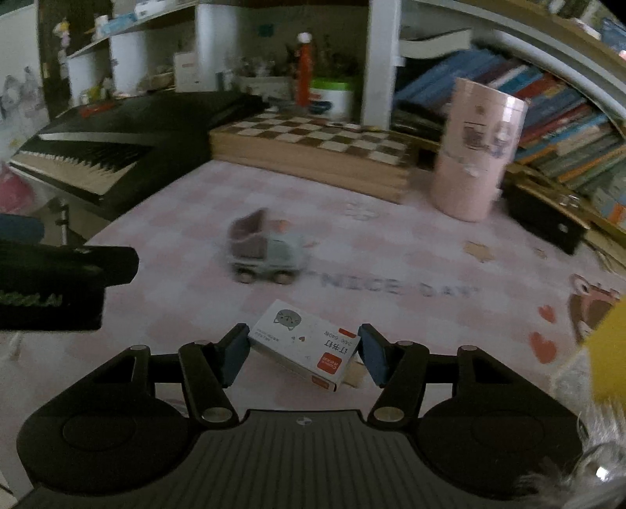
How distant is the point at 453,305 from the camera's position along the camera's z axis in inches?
8.38

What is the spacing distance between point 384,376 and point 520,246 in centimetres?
30.3

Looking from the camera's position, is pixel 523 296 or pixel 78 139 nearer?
pixel 523 296

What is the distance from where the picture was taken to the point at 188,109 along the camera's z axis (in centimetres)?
47.3

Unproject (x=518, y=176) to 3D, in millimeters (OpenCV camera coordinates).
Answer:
(300, -116, 311)

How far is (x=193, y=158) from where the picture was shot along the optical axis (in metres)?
0.388

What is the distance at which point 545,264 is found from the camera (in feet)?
0.843

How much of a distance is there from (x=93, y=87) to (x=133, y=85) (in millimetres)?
274

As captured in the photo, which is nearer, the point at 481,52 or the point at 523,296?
the point at 523,296

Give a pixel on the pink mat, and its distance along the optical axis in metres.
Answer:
(391, 250), 0.262 metres

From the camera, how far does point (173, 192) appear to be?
0.336 meters

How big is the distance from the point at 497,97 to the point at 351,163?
0.186 meters

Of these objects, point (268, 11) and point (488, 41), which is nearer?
point (488, 41)

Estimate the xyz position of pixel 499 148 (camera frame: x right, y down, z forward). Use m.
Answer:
(0.211, -0.119, 0.244)

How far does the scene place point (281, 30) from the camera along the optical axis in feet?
1.965

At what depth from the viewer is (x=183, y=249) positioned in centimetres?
25.5

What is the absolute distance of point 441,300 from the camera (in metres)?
0.217

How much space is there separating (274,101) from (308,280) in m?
0.499
